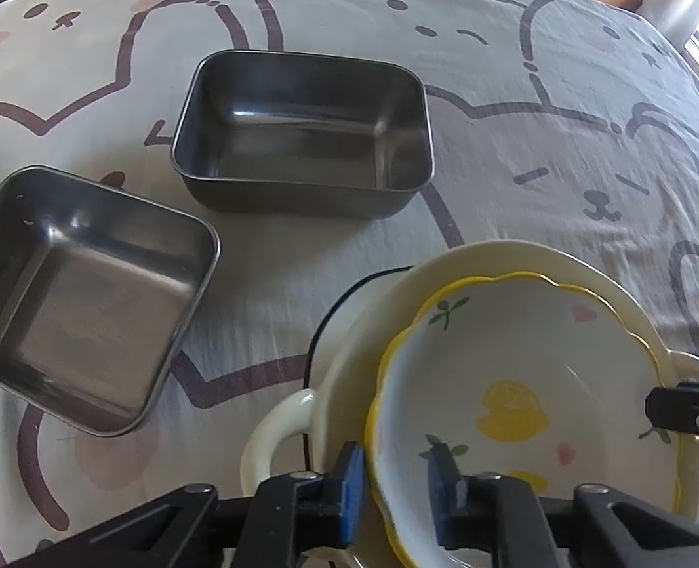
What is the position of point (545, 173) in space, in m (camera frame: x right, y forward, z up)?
(0.140, 0.330, 0.083)

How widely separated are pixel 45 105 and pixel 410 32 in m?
0.297

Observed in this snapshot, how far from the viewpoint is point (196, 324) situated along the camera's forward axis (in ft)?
0.788

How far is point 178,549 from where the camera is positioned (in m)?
0.067

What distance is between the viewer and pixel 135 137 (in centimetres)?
28.9

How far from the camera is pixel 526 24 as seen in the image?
0.430 meters

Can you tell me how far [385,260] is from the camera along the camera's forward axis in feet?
0.900

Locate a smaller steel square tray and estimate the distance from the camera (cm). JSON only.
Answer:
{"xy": [69, 294], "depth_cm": 23.5}

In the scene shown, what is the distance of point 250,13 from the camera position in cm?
36.4

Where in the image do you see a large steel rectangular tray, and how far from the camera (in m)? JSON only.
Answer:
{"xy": [305, 138], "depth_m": 0.305}

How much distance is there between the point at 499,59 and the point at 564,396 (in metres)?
0.311

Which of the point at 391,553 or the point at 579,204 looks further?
the point at 579,204

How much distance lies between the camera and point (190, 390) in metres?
0.225

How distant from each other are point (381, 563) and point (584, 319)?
143mm

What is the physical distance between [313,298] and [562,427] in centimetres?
14.1

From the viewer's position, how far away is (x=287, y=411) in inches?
6.43

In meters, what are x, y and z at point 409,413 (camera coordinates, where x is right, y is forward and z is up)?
(0.024, 0.193, -0.052)

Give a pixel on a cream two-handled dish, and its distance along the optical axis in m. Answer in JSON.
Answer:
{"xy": [529, 259], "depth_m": 0.210}

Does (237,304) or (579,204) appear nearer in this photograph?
(237,304)

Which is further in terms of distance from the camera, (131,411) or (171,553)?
(131,411)
